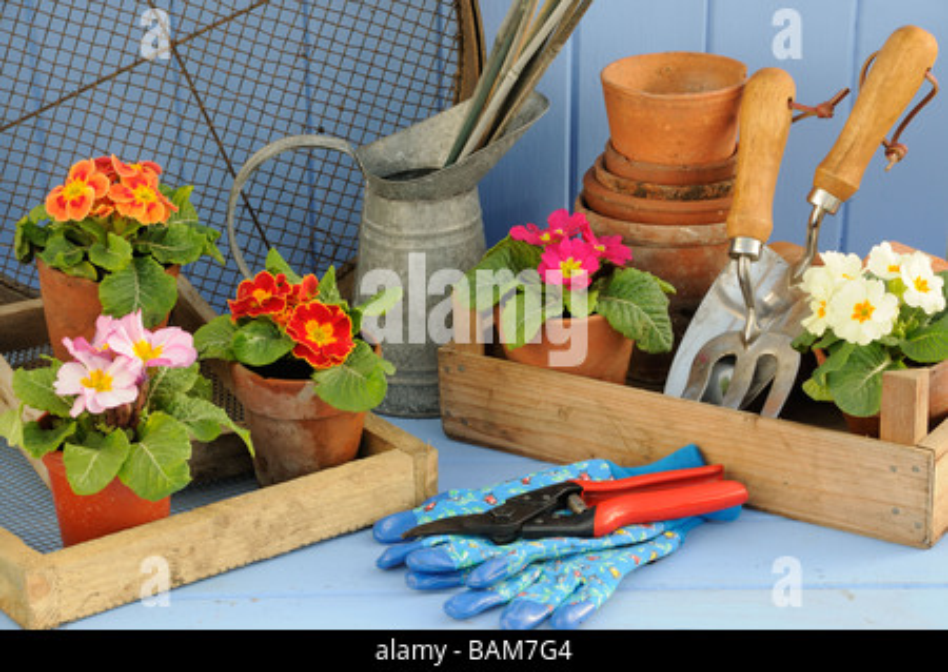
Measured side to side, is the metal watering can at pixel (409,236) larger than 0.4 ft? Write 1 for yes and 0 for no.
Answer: 1
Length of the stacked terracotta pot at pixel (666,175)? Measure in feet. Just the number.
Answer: 0.7
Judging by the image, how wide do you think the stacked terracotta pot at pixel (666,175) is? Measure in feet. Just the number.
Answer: 0.3
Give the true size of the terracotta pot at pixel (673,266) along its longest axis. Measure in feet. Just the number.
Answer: 0.3
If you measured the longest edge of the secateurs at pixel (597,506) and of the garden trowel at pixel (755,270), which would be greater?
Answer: garden trowel
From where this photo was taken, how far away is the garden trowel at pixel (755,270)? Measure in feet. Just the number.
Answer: 4.9
